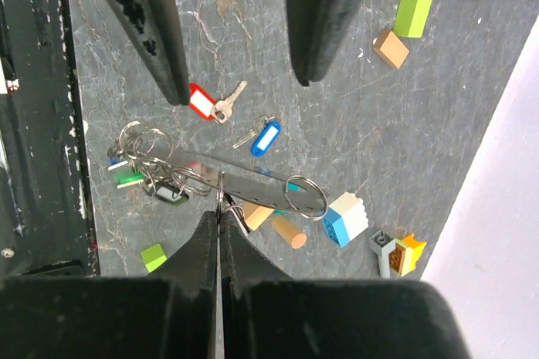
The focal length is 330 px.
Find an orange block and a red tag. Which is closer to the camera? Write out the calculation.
Orange block: pixel (389, 47), depth ≈ 41.3 cm
Red tag: pixel (201, 104), depth ≈ 34.7 cm
Depths: 34.7 < 41.3
Closer to the camera: red tag
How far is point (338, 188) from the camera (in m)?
0.507
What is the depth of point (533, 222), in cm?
60.0
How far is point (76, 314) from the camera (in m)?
0.032
